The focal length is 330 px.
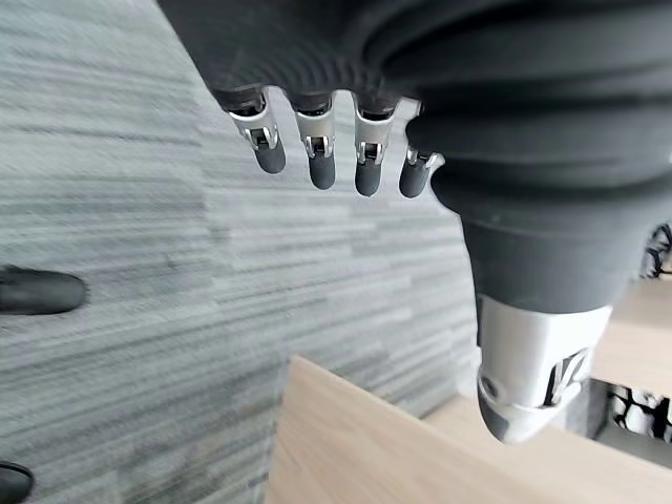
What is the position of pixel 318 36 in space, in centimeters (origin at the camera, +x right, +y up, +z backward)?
(-0.5, 4.5, -6.4)

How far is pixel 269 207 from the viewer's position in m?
0.668

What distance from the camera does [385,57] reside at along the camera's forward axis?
0.061 metres

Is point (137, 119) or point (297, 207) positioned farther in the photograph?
point (297, 207)

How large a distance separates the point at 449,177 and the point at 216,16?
56 mm

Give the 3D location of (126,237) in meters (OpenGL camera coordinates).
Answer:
(-0.346, 0.049, -0.519)

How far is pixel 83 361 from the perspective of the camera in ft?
1.623

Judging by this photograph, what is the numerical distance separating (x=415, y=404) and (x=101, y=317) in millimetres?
864

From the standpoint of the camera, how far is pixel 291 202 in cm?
69.9

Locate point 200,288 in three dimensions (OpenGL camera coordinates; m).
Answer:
(-0.262, -0.036, -0.594)

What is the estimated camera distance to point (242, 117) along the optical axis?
0.442 ft

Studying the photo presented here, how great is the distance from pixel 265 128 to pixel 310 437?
57.8 centimetres

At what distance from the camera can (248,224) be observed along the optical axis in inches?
25.30

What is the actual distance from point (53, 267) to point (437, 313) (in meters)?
0.950

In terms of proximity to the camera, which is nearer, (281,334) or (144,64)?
(144,64)

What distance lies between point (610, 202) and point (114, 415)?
67.4 cm

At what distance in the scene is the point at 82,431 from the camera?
0.498 meters

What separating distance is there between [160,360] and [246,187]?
34.9 cm

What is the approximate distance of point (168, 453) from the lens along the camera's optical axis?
57.9 cm

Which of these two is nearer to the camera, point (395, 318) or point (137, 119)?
point (137, 119)

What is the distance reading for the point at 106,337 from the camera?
51.1cm

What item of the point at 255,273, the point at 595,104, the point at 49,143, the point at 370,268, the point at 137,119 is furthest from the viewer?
the point at 370,268

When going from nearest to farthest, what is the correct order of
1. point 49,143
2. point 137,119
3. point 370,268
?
point 49,143, point 137,119, point 370,268
